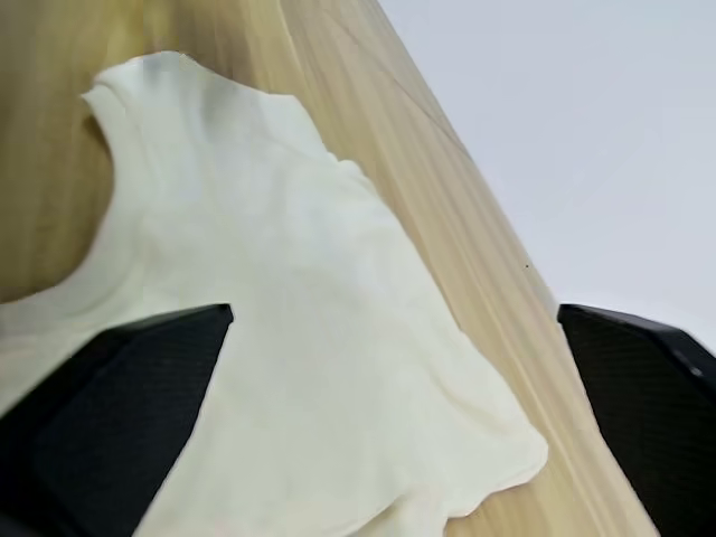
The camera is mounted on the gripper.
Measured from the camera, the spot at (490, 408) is 31.2 centimeters away.
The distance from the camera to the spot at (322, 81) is 40.5 centimeters.
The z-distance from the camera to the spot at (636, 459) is 6.7 centimeters.
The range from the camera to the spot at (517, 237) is 66.7 centimeters.
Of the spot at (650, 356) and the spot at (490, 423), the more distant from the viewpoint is the spot at (490, 423).
